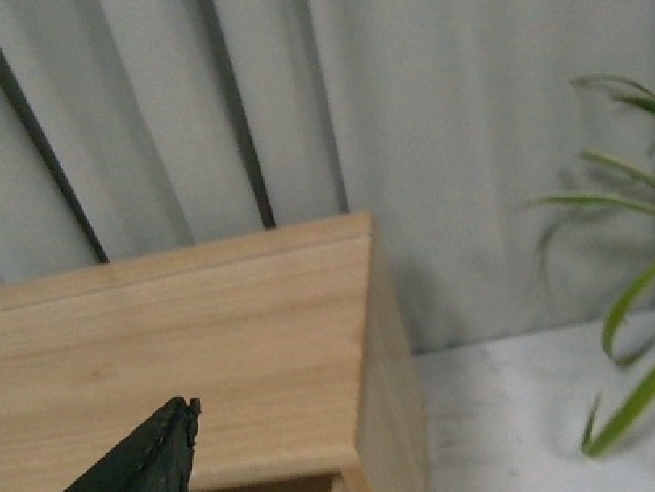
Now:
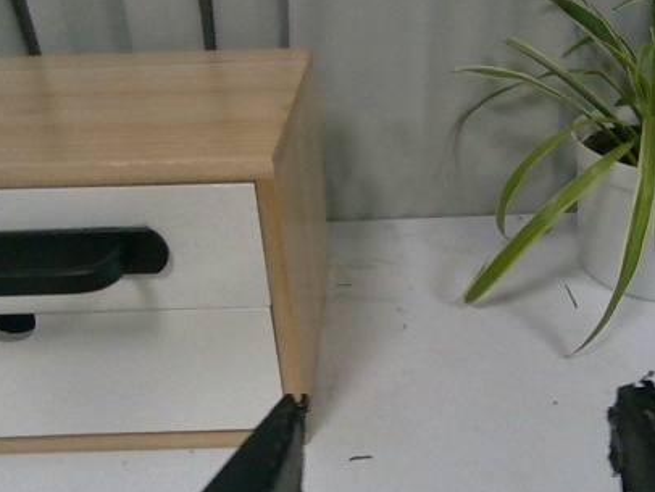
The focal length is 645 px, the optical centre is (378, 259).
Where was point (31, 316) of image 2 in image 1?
out of view
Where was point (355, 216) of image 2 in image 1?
[444, 345]
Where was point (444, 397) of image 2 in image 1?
out of view
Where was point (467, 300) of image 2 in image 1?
[585, 452]
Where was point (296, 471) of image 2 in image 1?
on the gripper
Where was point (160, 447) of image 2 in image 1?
out of view
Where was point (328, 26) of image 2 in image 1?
[385, 173]
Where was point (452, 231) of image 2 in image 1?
[552, 350]
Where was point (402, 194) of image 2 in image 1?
[491, 318]
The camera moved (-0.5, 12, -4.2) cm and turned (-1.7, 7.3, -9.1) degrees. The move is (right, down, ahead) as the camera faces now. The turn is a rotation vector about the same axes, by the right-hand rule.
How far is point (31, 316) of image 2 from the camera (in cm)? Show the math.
In image 1: out of view, so can't triangulate
Estimated depth ≈ 36.9 cm
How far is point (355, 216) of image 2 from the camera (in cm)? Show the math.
In image 1: (444, 345)
Lens distortion: small
Without the rotation = (444, 345) rotated by (1.7, -7.3, 9.1) degrees = (349, 328)
Disparity in y = 328 - 216 = 112 px
Pixels from centre = 328 - 259 = 69 px
Depth = (focal length × move down - pixels from centre × move ahead) / disparity = (645 × 12 - 69 × (-4.2)) / 112 = (7740 - (-289.8)) / 112 = 8029.8 / 112 = 71.7 cm
